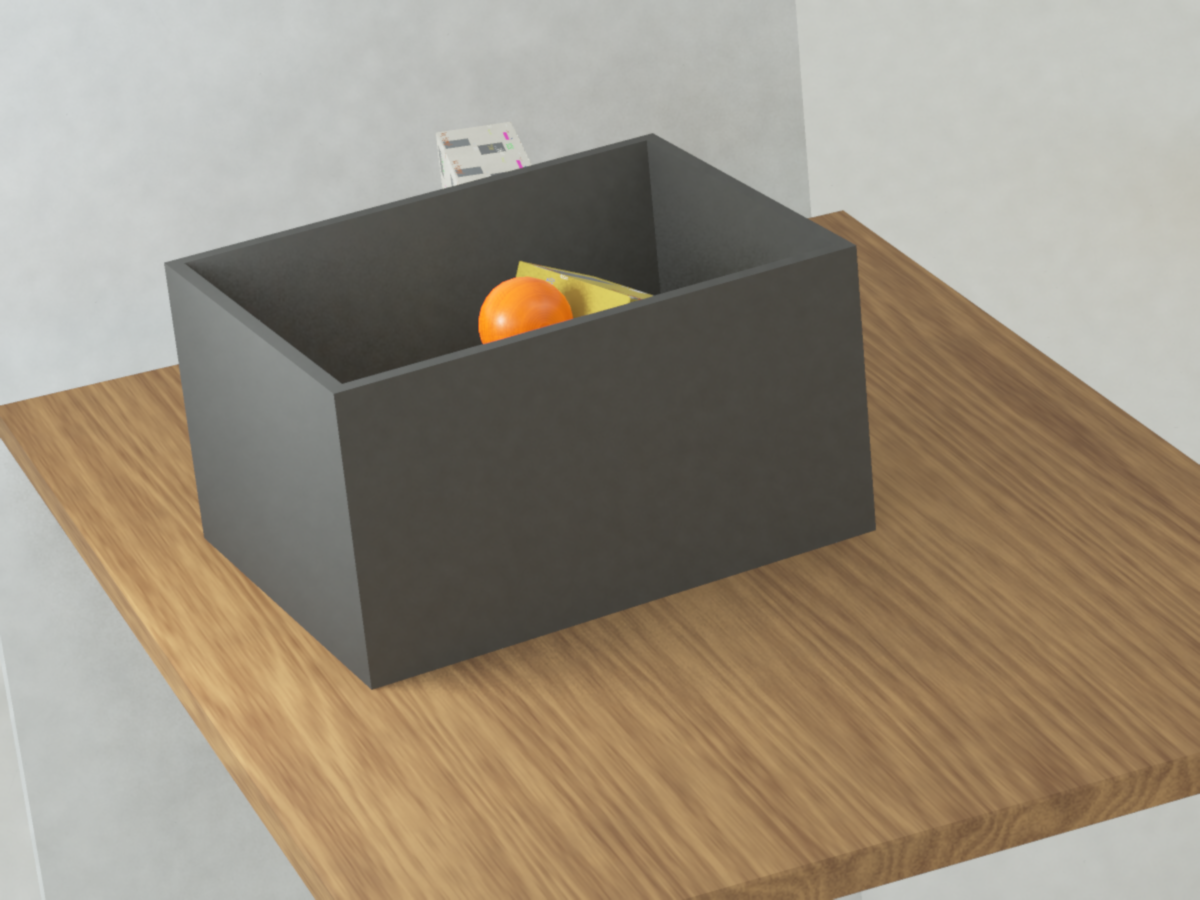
Input: From the camera's point of view, which is nearer: point (994,578) or point (7,258)? Format: JSON
Output: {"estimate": "point (994,578)"}
Input: Tell me the distance from the camera to point (742,193). Measure in feet. Format: JSON
Output: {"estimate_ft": 9.5}
Input: Estimate the camera's range to point (332,635). Measure in feet. Format: JSON
Output: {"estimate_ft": 9.0}
Input: How far off is point (507,584) from point (332,635) (feet)? Format: JSON
Output: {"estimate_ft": 0.4}
Input: please estimate depth for point (507,584)
Measure in feet. Format: JSON
Output: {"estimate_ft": 9.0}
